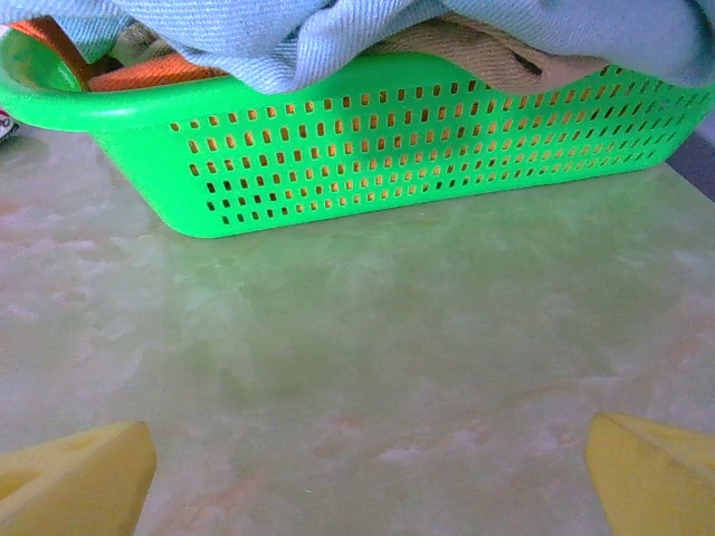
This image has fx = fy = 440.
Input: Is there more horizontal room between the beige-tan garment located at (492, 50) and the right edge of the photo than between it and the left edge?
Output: no
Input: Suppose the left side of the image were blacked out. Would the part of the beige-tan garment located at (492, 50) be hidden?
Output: no
